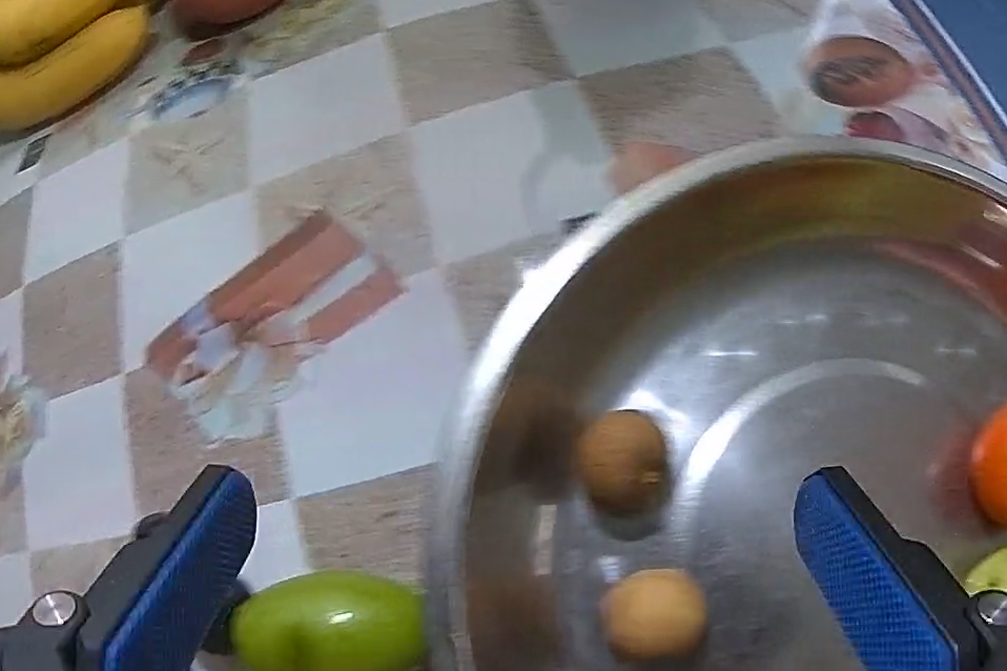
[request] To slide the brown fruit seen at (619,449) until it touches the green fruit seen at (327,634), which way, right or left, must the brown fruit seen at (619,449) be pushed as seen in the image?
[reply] left
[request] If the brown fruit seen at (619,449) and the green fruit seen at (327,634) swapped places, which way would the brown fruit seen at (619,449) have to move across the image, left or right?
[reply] left
